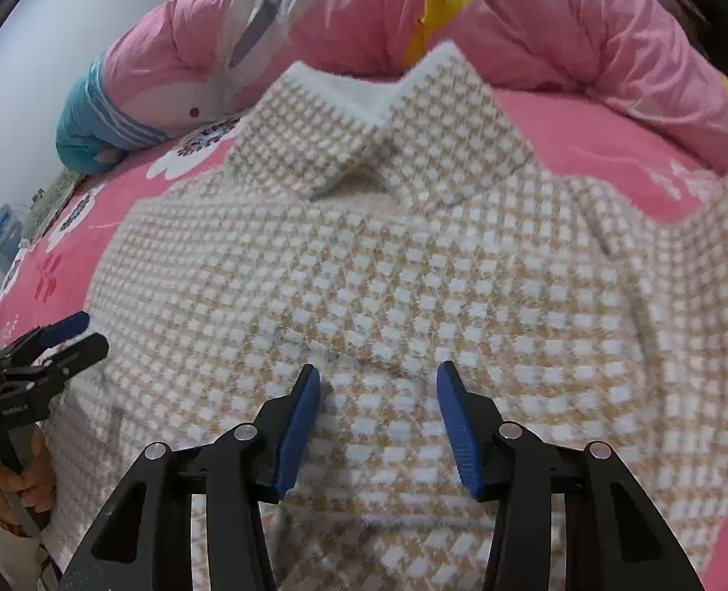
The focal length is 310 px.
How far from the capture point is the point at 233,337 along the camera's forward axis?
5.83 inches

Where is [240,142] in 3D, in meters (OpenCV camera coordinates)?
(-0.108, -0.133, 0.233)

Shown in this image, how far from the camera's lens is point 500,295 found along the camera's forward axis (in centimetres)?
13.0

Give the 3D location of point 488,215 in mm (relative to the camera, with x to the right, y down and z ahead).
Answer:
(68, -44, 158)

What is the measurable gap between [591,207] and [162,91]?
63.7 centimetres

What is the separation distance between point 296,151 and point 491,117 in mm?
139

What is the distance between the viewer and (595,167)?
192 mm

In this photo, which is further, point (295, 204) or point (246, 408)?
point (295, 204)

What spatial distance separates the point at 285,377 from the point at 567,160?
263 millimetres

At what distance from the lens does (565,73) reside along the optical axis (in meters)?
0.26

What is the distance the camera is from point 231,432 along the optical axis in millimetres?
75

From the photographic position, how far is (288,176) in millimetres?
217

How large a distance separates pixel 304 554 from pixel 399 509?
0.04 metres

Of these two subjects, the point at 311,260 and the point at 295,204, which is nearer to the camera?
the point at 311,260

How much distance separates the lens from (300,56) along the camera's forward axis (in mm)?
350

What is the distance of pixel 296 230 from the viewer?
7.14 inches

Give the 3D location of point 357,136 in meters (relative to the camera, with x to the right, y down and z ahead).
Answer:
(-0.006, -0.108, 0.193)

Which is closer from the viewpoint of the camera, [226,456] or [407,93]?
[226,456]

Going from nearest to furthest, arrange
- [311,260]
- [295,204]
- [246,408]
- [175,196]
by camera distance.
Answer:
[246,408] < [311,260] < [295,204] < [175,196]

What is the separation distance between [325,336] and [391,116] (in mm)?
152

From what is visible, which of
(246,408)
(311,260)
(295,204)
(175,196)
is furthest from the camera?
(175,196)

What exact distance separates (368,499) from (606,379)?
104 mm

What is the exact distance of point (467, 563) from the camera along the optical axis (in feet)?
0.24
